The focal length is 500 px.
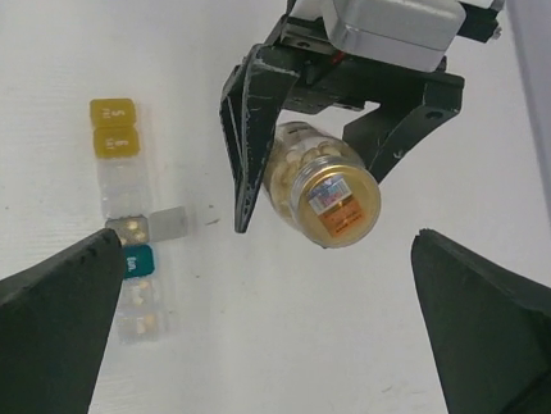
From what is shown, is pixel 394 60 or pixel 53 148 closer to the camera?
pixel 394 60

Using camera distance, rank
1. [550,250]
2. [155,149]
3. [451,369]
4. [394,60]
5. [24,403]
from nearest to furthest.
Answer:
[24,403], [451,369], [394,60], [155,149], [550,250]

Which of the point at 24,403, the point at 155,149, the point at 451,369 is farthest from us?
the point at 155,149

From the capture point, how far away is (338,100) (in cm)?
27.3

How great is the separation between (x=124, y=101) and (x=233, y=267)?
0.197m

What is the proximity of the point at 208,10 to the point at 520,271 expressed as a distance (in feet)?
1.658

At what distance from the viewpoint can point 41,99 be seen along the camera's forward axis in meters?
0.474

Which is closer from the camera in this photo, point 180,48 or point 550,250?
point 180,48

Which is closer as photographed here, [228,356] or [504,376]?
[504,376]

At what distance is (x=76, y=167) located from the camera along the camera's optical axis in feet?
1.564

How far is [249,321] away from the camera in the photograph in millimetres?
513

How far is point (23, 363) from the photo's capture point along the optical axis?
0.300ft

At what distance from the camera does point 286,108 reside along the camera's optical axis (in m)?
0.296

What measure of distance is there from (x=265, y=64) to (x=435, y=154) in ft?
1.545

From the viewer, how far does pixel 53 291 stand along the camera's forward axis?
102 mm

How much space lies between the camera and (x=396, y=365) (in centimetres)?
56.2

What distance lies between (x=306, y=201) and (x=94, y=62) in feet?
1.216

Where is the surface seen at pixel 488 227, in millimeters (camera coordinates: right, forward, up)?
(273, 640, -26)

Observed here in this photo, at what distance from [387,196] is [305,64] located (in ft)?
1.217

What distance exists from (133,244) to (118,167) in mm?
75

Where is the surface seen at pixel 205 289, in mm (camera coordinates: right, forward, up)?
(-70, 503, -81)

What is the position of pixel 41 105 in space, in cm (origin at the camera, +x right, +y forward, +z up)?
(-22.6, 47.4, 9.8)

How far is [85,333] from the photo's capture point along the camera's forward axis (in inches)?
4.74
